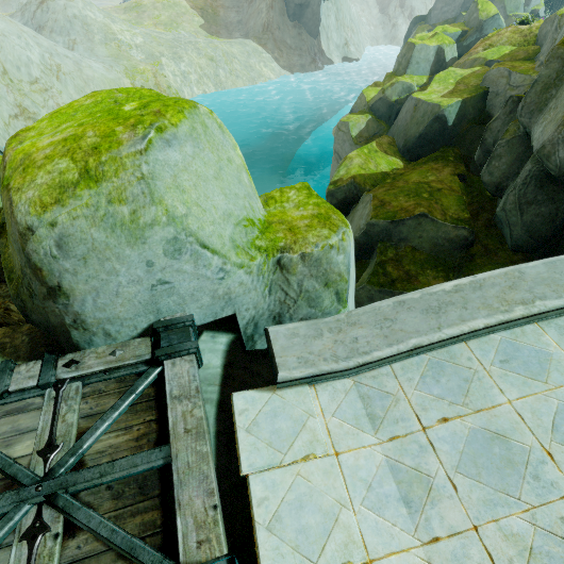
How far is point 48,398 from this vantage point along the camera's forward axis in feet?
11.3

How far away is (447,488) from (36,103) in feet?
124

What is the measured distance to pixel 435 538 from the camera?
102 inches

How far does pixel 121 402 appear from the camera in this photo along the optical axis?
3357 millimetres

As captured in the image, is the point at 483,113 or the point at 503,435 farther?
the point at 483,113

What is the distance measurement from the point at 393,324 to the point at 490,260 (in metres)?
9.66

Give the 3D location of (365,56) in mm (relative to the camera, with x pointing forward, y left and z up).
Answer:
(63530, -15266, 40409)

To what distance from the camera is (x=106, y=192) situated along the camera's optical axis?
3495mm

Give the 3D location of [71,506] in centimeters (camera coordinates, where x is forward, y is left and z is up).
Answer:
(268, 167, -179)

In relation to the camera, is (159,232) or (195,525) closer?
(195,525)

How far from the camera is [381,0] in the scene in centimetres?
7267

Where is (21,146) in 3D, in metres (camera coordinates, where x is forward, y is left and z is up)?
(4.08, 2.93, 1.52)

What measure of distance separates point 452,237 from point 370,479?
10.7 m

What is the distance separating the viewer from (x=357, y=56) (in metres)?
57.5

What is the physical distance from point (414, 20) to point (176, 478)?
62.5 meters

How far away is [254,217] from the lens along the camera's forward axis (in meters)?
4.78

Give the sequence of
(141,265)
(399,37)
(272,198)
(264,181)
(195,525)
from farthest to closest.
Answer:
(399,37) → (264,181) → (272,198) → (141,265) → (195,525)

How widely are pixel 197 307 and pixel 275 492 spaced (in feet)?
7.55

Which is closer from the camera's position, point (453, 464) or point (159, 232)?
point (453, 464)

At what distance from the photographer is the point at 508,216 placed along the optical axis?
10265 mm

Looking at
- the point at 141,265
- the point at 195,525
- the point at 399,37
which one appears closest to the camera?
the point at 195,525

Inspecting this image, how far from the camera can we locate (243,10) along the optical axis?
5226 centimetres

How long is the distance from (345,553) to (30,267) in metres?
3.92
